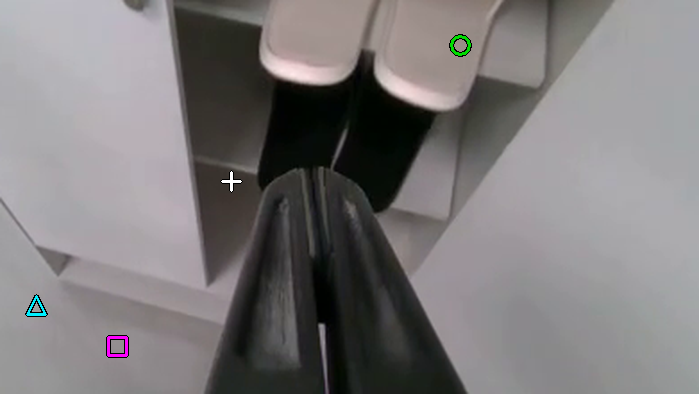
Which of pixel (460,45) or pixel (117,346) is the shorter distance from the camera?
pixel (460,45)
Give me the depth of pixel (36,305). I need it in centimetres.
approximately 92.0 cm
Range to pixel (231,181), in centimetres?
approximately 90.3 cm
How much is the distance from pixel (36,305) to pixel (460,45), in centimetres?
approximately 82.1 cm
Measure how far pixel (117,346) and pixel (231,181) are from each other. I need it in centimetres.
approximately 33.0 cm
